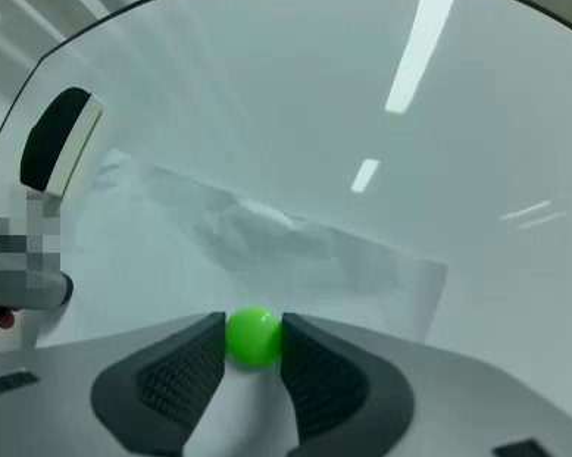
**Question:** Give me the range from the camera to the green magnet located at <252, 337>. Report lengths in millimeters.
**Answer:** 109 millimeters.

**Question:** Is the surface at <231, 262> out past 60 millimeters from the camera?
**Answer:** Yes.

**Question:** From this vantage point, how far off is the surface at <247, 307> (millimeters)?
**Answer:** 114 millimeters.

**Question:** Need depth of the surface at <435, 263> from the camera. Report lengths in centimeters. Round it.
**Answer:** 11 centimeters.

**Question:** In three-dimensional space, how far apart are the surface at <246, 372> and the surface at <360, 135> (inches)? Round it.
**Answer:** 6 inches.

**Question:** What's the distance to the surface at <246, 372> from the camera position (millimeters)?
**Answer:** 109 millimeters.

